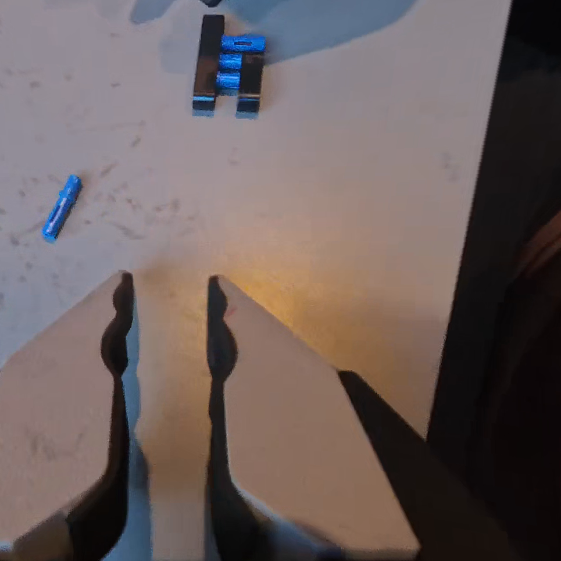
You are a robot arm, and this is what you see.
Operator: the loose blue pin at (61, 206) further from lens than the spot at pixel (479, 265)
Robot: no
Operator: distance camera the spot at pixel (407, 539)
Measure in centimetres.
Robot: 6.7
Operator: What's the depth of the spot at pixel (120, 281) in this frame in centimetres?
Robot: 12.0
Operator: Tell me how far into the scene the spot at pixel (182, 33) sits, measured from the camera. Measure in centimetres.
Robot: 18.7
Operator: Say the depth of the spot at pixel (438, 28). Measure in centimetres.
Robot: 19.9
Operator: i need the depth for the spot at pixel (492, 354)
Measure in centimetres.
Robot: 24.5
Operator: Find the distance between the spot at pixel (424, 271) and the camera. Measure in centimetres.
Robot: 16.6
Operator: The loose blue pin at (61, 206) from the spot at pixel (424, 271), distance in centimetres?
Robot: 12.2
